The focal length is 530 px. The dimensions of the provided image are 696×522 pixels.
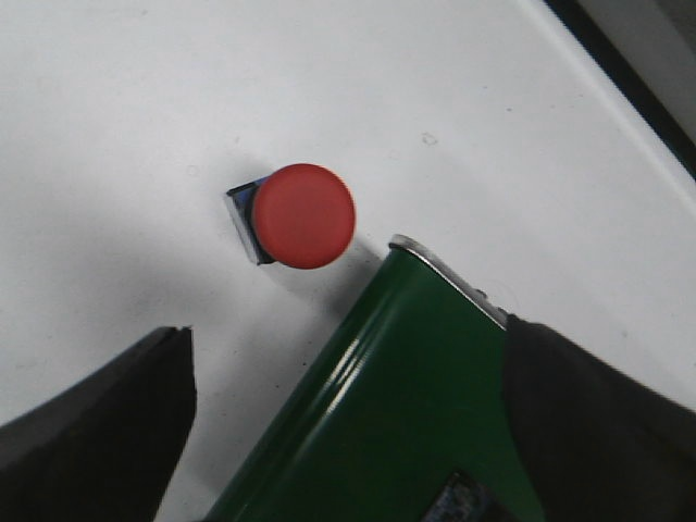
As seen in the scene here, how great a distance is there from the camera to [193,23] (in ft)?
0.820

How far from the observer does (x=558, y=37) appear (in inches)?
12.76

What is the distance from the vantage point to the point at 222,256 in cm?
25.2

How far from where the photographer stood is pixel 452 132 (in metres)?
0.297

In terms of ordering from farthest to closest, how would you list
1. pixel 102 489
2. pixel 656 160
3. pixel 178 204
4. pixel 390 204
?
pixel 656 160, pixel 390 204, pixel 178 204, pixel 102 489

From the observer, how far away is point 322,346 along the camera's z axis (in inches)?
10.53

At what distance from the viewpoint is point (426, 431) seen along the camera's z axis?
0.700 ft

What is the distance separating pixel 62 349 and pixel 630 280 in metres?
0.324

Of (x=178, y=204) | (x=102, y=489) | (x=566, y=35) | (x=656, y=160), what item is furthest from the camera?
(x=656, y=160)

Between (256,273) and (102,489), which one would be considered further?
(256,273)

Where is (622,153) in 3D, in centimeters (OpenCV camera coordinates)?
(17.4, -5.3, 34.2)

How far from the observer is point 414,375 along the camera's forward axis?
211mm

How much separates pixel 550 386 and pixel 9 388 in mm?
221

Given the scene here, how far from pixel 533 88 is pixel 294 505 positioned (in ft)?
0.842

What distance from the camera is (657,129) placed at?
35.1 centimetres

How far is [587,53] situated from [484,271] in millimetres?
153

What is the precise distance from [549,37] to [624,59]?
5.2 cm

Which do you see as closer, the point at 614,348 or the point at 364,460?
the point at 364,460

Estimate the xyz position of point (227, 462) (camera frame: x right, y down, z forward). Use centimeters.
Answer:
(-5.6, 10.5, 25.0)

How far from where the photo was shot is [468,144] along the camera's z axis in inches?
11.84

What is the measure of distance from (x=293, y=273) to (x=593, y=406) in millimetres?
194

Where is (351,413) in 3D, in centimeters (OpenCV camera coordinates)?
(0.1, 6.7, 20.2)

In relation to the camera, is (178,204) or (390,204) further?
(390,204)
